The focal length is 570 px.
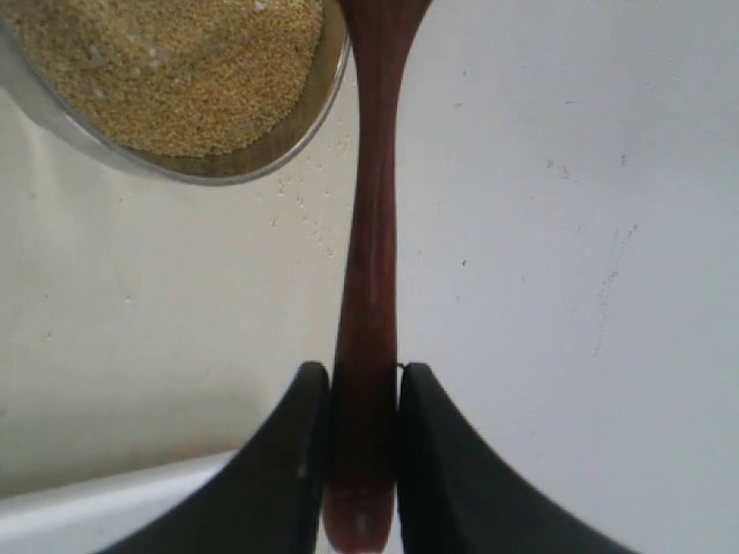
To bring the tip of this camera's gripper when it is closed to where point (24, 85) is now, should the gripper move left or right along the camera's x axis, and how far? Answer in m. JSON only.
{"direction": "left", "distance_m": 0.078}

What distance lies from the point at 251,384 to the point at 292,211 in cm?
9.6

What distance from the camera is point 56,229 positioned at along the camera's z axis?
203mm

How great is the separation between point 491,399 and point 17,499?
24.2cm

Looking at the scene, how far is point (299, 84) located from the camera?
0.711ft

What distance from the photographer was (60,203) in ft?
0.666

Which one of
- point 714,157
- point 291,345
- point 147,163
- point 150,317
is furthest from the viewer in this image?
point 291,345

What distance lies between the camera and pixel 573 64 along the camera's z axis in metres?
0.320

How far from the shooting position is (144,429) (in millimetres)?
249

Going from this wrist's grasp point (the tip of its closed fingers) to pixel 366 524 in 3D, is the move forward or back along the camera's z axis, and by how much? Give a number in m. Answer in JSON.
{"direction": "back", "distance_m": 0.020}

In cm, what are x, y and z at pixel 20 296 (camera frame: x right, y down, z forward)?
(-11.8, 1.5, 19.6)

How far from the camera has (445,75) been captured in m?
0.364

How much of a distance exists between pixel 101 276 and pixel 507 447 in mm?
242

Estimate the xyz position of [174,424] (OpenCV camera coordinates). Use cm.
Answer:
(-8.8, 7.9, 26.3)

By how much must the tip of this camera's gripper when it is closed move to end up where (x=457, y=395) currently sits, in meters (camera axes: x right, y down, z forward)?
(0.057, 0.057, 0.234)

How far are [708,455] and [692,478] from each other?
14mm

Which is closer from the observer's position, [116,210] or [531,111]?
[116,210]

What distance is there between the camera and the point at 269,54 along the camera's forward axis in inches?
8.30

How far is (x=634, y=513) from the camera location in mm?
297

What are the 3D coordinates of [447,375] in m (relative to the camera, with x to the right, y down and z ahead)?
(0.051, 0.077, 0.358)

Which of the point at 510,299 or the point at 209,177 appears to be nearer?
the point at 209,177

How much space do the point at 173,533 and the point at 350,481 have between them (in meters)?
0.045

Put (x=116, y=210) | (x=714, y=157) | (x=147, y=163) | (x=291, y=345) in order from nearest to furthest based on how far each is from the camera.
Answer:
1. (x=147, y=163)
2. (x=116, y=210)
3. (x=714, y=157)
4. (x=291, y=345)

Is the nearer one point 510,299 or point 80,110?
point 80,110

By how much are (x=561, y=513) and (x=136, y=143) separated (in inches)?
6.36

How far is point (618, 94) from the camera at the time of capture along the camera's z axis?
0.307 metres

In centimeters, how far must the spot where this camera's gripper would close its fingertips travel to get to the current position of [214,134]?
11.8
